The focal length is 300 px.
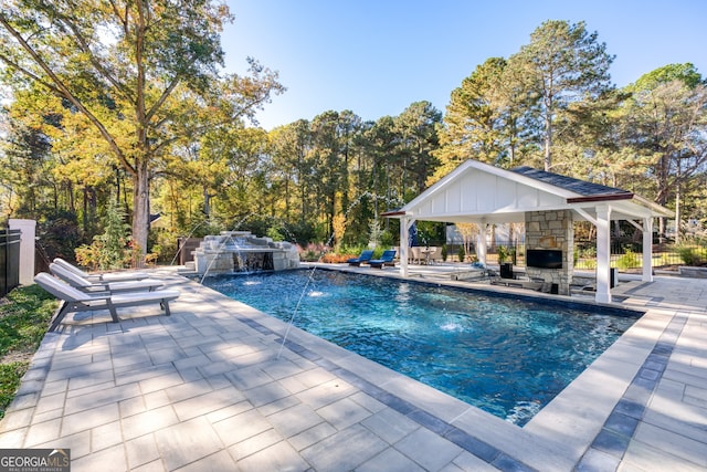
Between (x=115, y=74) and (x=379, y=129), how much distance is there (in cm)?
1767

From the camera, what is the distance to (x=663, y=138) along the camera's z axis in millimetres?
19000

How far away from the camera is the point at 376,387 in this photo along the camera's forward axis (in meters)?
2.87

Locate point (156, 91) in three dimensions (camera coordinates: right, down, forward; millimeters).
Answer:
(-9521, -6987, 14641)

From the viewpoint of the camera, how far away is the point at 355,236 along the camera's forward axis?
26094mm

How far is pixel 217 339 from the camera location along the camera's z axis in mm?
4246

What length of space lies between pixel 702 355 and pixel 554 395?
7.19 ft

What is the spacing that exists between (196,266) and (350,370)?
37.6 ft

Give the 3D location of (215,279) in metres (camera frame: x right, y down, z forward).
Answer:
(-5.24, 1.64, 11.56)

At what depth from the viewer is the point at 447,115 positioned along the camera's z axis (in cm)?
2130

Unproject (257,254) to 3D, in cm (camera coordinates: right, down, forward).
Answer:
(-436, 86, 1384)

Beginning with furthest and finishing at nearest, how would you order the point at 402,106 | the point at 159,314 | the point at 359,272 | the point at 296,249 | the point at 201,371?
the point at 402,106
the point at 296,249
the point at 359,272
the point at 159,314
the point at 201,371

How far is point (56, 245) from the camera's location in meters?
16.2

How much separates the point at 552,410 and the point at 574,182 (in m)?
7.17

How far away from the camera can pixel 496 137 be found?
1930 cm

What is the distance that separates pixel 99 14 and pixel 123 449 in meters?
15.9

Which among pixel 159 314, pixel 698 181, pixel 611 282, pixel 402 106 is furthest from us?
pixel 402 106

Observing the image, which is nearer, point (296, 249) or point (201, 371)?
point (201, 371)

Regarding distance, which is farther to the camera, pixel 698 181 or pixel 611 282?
pixel 698 181

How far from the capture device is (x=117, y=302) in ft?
16.2

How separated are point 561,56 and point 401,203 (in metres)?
15.1

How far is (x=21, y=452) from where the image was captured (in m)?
2.02

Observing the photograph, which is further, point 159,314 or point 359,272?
point 359,272
